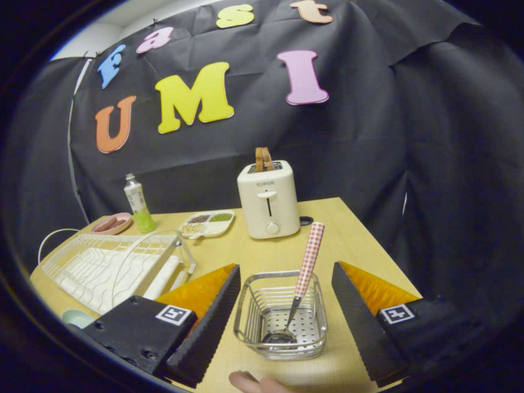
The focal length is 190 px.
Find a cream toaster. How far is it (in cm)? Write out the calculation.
Position in the image: (266, 186)
Endpoints: (241, 204), (296, 196)
Apparent size = sqrt((296 - 241)^2 + (204 - 196)^2) = 56 px
Real size ≈ 11.4 cm
Distance from the camera = focal length * real size / apparent size = 190 * 11.4 / 56 = 38.7 cm
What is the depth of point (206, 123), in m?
0.63
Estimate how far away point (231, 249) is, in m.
0.40
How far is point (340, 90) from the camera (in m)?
0.61
